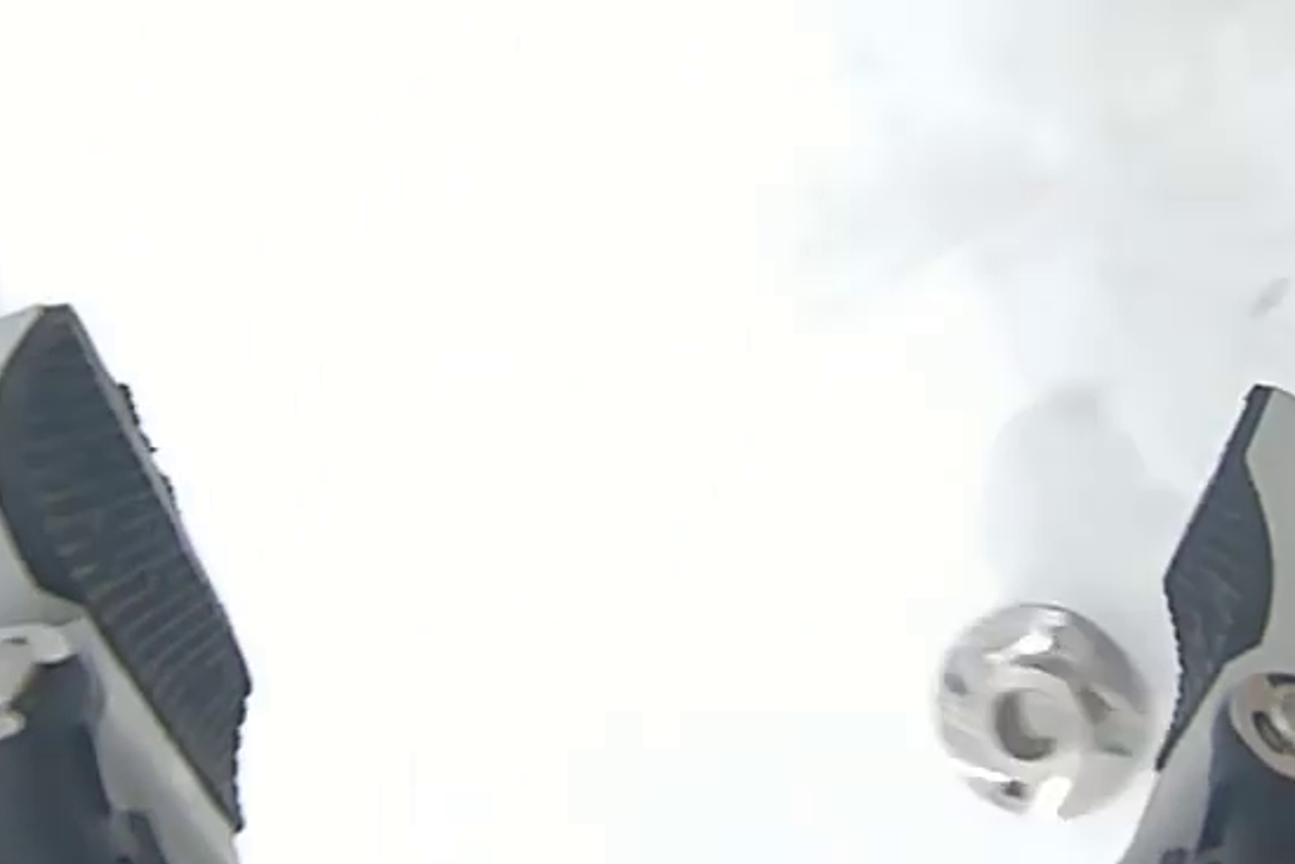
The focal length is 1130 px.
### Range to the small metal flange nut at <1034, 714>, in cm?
The small metal flange nut at <1034, 714> sits about 29.7 cm away.

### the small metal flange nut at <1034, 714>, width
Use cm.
Around 5.6 cm, I'd say.

